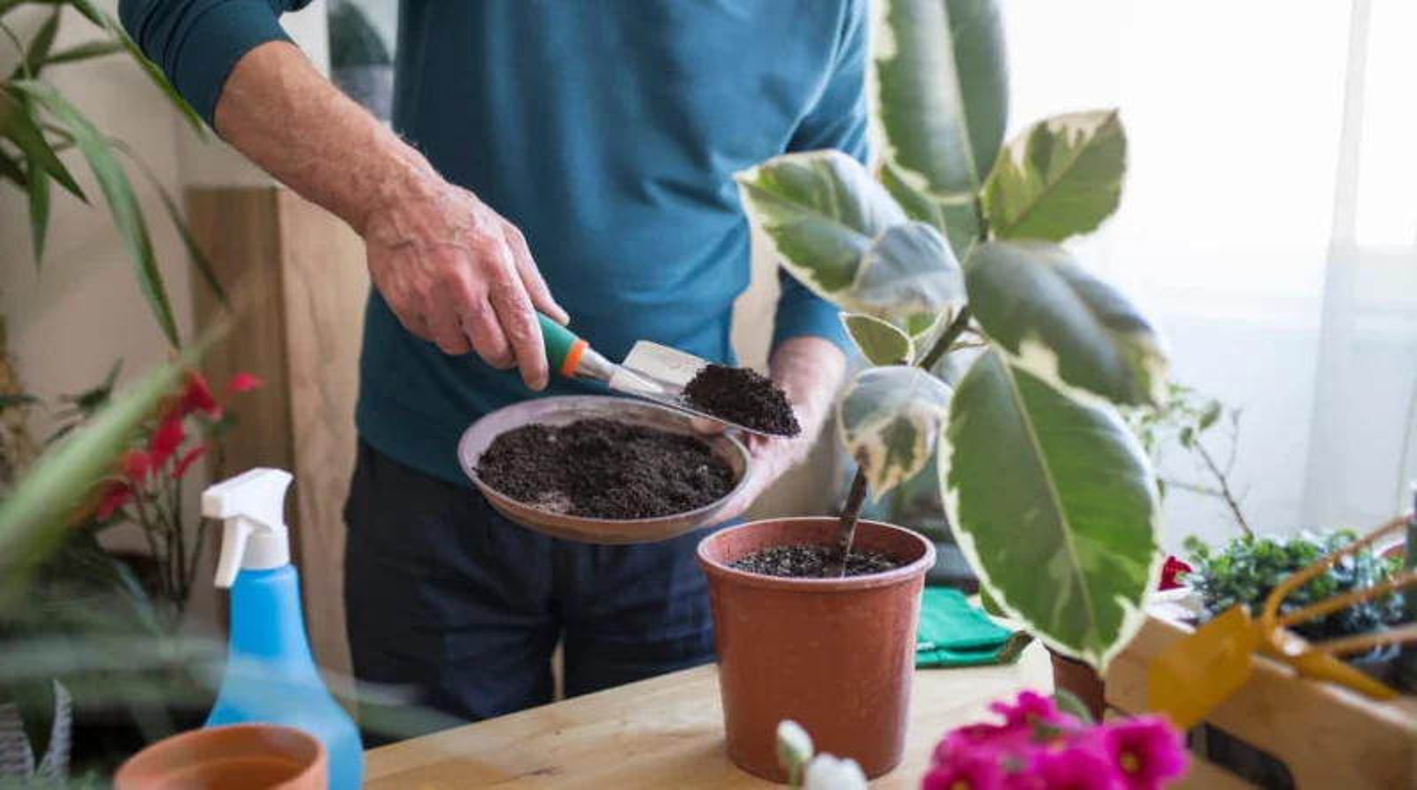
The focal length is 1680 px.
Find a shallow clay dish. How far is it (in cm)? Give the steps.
Location: (596, 410)
Opposite edges: (457, 445), (741, 487)
Size in pixels = √((741 - 457)² + (487 - 445)²) = 287 px
True size ≈ 24.1 cm
Distance = focal length × true size / size in pixels = 1680 × 24.1 / 287 = 141.1 cm
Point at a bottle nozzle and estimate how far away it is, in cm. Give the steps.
Location: (250, 521)
Opposite edges: (231, 585), (255, 470)
Size in pixels = √((255 - 231)² + (585 - 470)²) = 117 px
True size ≈ 7.9 cm
Distance = focal length × true size / size in pixels = 1680 × 7.9 / 117 = 113.4 cm
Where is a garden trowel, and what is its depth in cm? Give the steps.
Location: (631, 372)
Opposite edges: (542, 339), (785, 434)
Size in pixels = √((785 - 542)² + (434 - 339)²) = 261 px
True size ≈ 21.5 cm
Distance = focal length × true size / size in pixels = 1680 × 21.5 / 261 = 138.4 cm
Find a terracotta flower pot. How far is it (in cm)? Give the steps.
Location: (815, 645)
Opposite edges: (797, 521), (829, 751)
Size in pixels = √((829 - 797)² + (751 - 521)²) = 232 px
True size ≈ 16.6 cm
Distance = focal length × true size / size in pixels = 1680 × 16.6 / 232 = 120.2 cm
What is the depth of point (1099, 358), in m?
0.932
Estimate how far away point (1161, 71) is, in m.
2.052
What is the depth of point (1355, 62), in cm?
180.7
